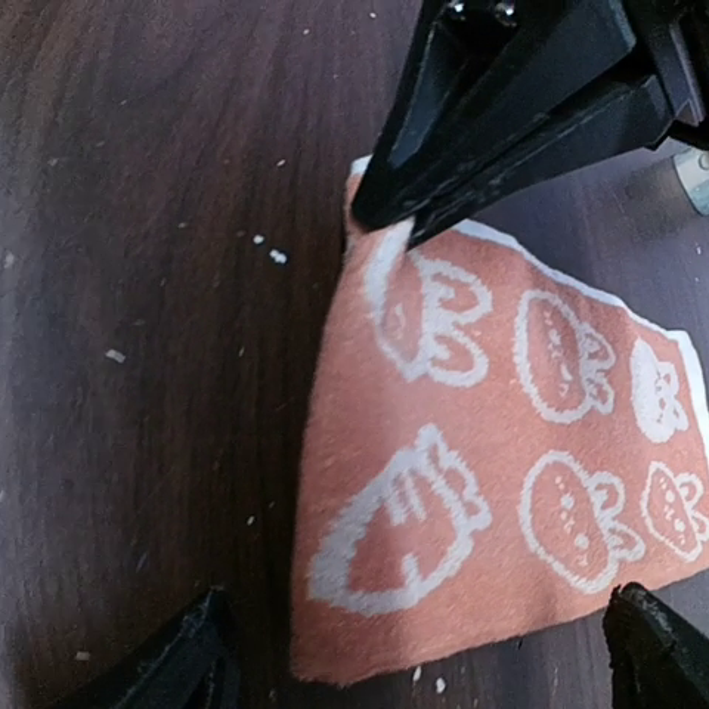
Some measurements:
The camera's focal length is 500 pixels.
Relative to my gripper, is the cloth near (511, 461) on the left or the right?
right

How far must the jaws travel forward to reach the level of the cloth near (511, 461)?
5.6 centimetres

